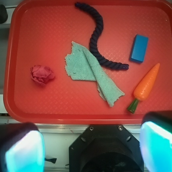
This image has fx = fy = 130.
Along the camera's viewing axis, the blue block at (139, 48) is 29.0 cm out.
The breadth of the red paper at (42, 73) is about 4.1 cm.
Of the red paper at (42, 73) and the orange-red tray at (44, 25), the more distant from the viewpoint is the orange-red tray.
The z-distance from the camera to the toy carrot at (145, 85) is 27.6 cm.
